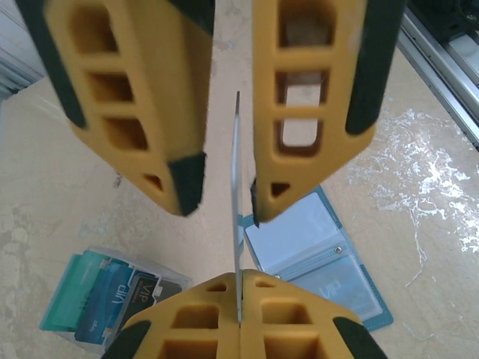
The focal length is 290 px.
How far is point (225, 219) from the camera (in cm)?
37.2
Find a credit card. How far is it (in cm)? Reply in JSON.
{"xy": [110, 291], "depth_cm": 33.1}
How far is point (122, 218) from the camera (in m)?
0.43
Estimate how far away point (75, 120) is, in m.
0.07
